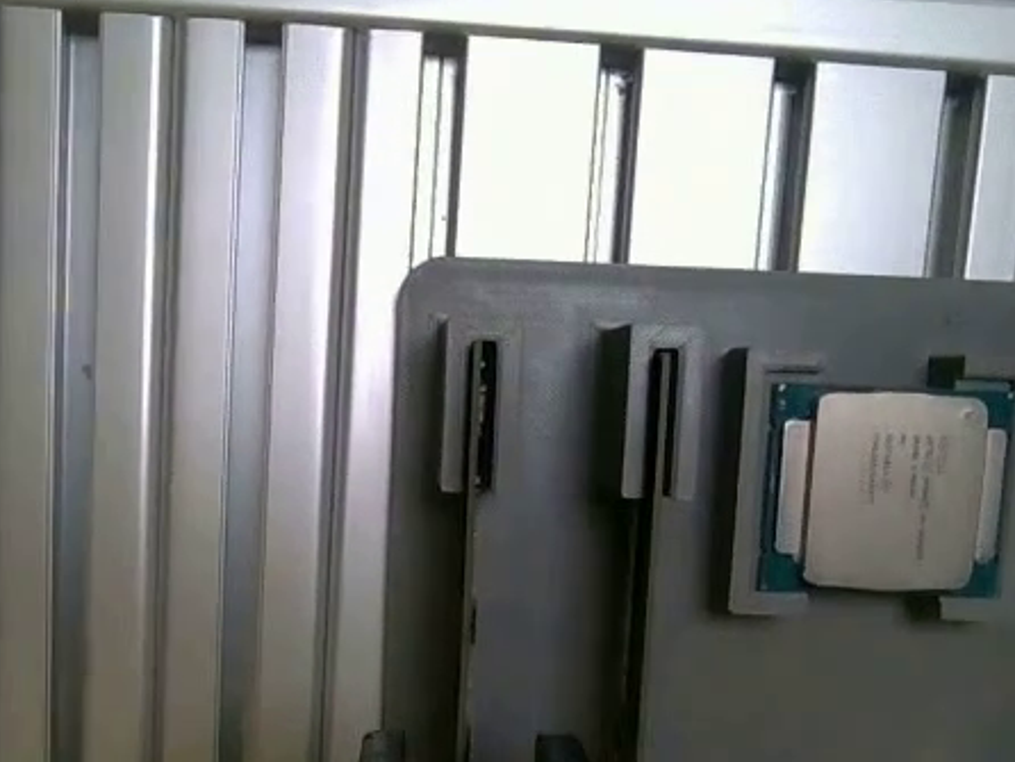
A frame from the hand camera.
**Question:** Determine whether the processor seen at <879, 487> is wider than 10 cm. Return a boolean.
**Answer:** false

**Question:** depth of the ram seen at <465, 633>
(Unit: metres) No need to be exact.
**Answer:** 0.18 m, roughly.

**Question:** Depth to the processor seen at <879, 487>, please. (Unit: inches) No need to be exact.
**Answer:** It's about 7 in away.

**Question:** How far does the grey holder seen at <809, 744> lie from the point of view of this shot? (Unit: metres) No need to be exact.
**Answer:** Looks like 0.21 m.

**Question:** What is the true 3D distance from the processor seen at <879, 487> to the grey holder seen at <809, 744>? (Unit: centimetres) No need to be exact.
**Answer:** Approximately 6 cm.

